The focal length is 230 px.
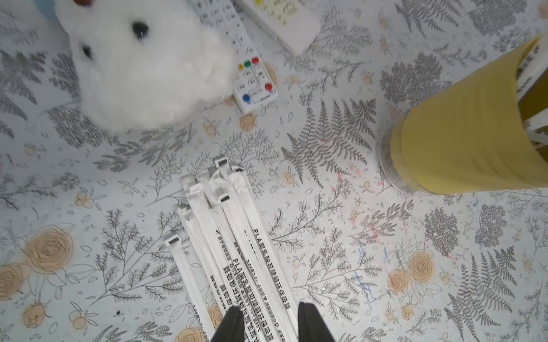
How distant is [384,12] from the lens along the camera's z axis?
35.9cm

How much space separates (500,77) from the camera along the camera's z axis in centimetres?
18.4

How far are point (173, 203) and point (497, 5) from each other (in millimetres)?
606

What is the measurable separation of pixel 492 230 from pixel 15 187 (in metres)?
0.59

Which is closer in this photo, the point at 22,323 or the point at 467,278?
the point at 22,323

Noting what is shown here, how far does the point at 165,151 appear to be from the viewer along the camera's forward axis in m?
0.25

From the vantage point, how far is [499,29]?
16.41 inches

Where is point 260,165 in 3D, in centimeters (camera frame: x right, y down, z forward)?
(-1.6, -0.6, 27.7)

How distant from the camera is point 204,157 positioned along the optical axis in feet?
0.86

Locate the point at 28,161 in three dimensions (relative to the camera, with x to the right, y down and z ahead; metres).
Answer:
(-0.240, -0.009, 0.221)

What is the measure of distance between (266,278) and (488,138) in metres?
0.23

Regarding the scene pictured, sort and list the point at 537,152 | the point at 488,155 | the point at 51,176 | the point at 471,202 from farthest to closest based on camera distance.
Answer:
the point at 471,202 > the point at 51,176 > the point at 488,155 > the point at 537,152

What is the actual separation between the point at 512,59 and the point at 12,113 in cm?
44.0

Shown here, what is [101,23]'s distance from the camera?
0.16 meters

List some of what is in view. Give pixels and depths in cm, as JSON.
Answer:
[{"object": "yellow cup", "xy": [462, 137], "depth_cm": 20.4}]

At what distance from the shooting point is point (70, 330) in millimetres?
207

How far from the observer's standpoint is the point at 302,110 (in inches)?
11.87

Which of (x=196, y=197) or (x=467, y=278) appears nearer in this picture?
(x=196, y=197)
